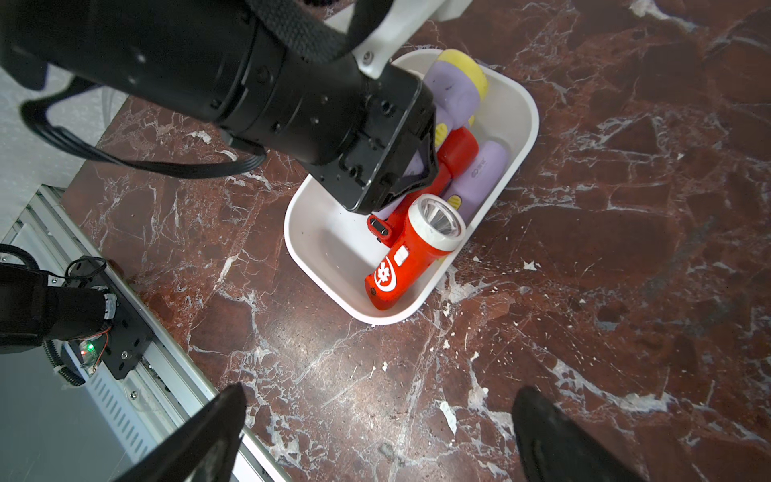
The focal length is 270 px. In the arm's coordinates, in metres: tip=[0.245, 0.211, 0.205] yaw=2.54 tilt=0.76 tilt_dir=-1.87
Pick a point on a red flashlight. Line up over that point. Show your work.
Red flashlight: pixel (432, 236)
Going straight down, the gripper lands at: (428, 345)
Offset right in the picture ≈ 0.014 m
Offset up in the picture ≈ 0.080 m
Picture right, in the arm's axes = (cos(yaw), sin(yaw)) = (cos(2.54), sin(2.54)) = (-0.824, 0.566)
Picture up, in the arm's axes = (-sin(yaw), cos(yaw)) = (-0.566, -0.824)
Move = offset right · picture right + offset up · picture up = 0.014 · (-0.824, 0.566) + 0.080 · (-0.566, -0.824) = (-0.057, -0.058) m
Target = tip + move = (0.245, 0.211) + (-0.057, -0.058) = (0.188, 0.153) m
Length of the move = √((-0.057)² + (-0.058)²) = 0.081 m
Lined up before moving (within 0.02 m)? 0.081 ≥ 0.02, so no
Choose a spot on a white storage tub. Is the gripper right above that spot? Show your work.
White storage tub: pixel (333, 246)
Going straight down, the gripper lands at: (428, 345)
Offset right in the picture ≈ -0.108 m
Offset up in the picture ≈ 0.101 m
Picture right, in the arm's axes = (cos(yaw), sin(yaw)) = (cos(2.54), sin(2.54)) = (-0.824, 0.566)
Picture up, in the arm's axes = (-sin(yaw), cos(yaw)) = (-0.566, -0.824)
Move = offset right · picture right + offset up · picture up = -0.108 · (-0.824, 0.566) + 0.101 · (-0.566, -0.824) = (0.032, -0.144) m
Target = tip + move = (0.245, 0.211) + (0.032, -0.144) = (0.277, 0.067) m
Length of the move = √(0.032² + (-0.144)²) = 0.148 m
Lined up (within 0.02 m)? 0.148 ≥ 0.02, so no
